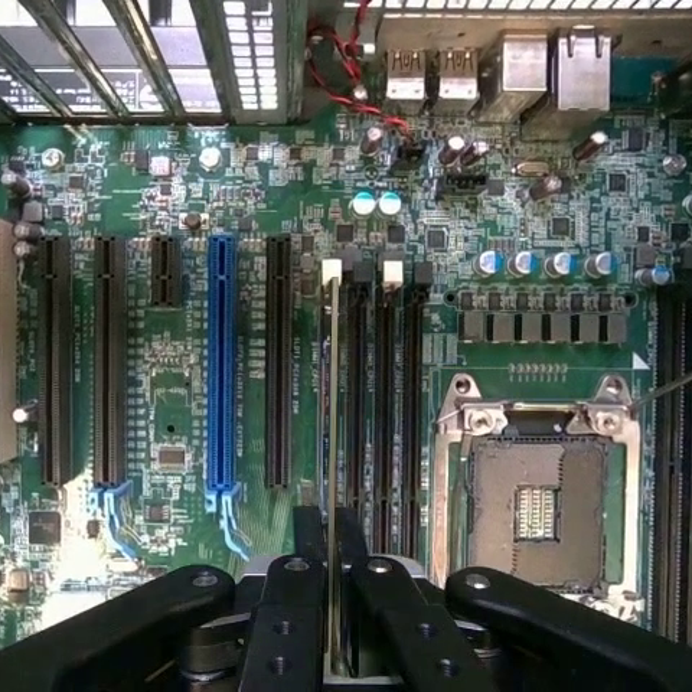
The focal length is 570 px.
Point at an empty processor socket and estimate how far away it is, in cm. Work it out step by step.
Pixel: (537, 498)
Edges: (471, 510), (602, 515)
Size in the image = sqrt((602 - 471)**2 + (515 - 510)**2) = 131 px
Real size ~ 4.9 cm
Distance = focal length * real size / size in the image = 570 * 4.9 / 131 = 21.3 cm
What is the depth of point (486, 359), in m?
0.21
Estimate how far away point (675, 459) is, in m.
0.20
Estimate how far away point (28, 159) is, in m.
0.21
